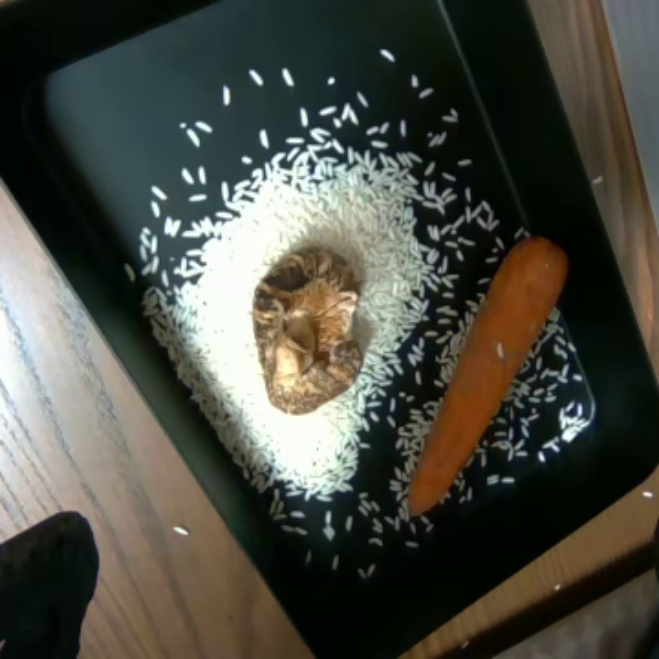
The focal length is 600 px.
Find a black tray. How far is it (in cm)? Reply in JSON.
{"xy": [26, 74], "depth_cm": 19.9}
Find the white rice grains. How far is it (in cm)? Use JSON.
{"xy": [335, 202], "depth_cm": 24.4}
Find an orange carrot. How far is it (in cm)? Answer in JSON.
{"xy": [486, 367], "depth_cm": 25.5}
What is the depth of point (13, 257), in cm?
21.3
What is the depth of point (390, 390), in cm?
26.8
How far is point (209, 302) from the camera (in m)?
0.23
